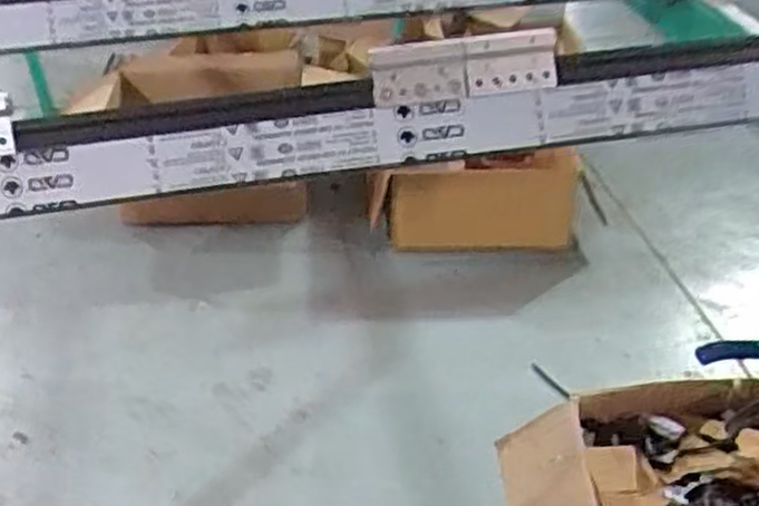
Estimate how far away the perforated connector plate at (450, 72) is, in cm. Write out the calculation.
Endpoints: (371, 79), (554, 56)
Physical span ≈ 15.4 cm
Apparent span = √((554 - 371)² + (79 - 56)²) = 184 px
Focal length ≈ 830 px
Depth = focal length · physical span / apparent span = 830 · 15.4 / 184 = 69.5 cm
